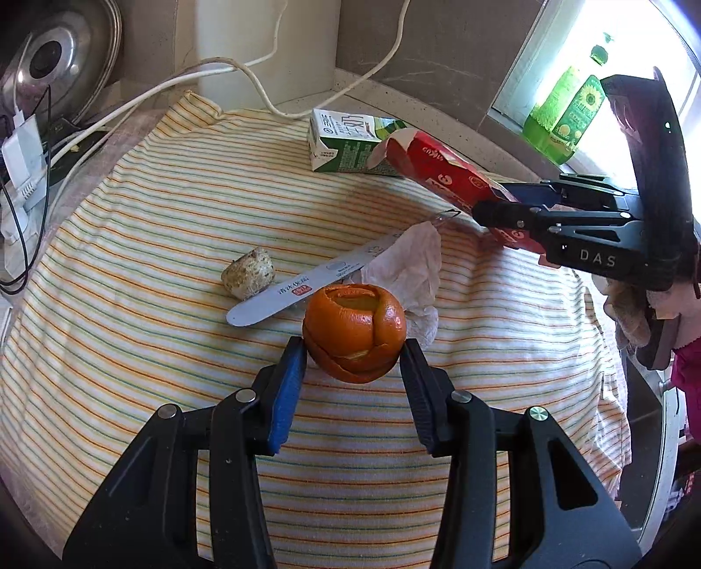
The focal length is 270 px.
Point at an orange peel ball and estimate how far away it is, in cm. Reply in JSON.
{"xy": [354, 331], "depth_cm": 10.3}
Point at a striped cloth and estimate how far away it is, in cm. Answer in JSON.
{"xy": [131, 306], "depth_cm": 12.6}
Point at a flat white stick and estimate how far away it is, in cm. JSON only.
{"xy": [307, 284], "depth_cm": 15.4}
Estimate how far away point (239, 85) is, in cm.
25.4
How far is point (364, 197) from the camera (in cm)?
23.6
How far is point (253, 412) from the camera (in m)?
0.071
